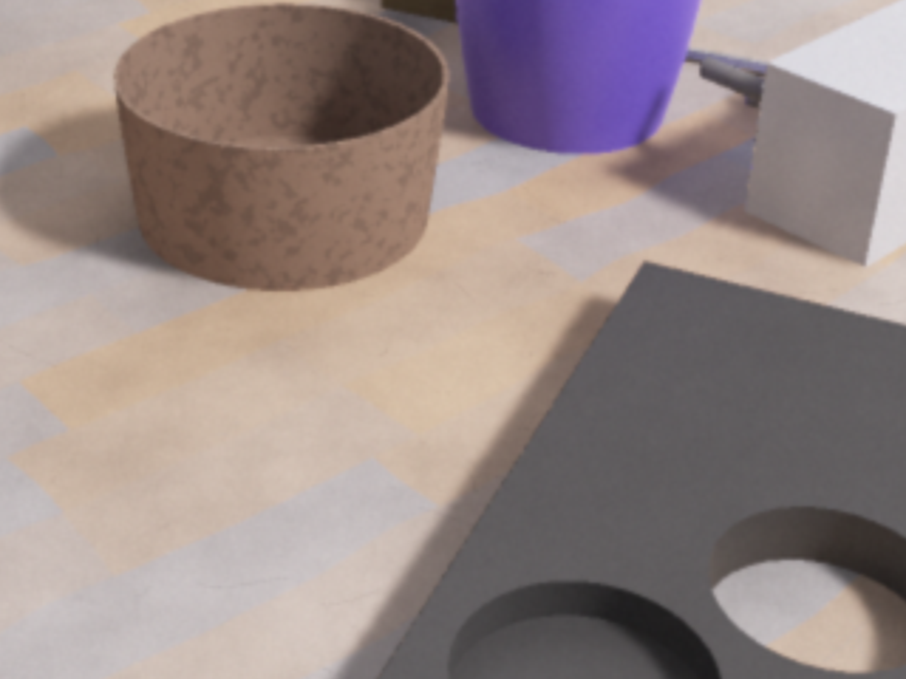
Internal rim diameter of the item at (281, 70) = 0.094 m
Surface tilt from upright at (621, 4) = 4°
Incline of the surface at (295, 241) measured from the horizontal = 84°
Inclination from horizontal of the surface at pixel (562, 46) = 83°
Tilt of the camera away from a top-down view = 56°
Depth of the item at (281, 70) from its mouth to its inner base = 0.044 m
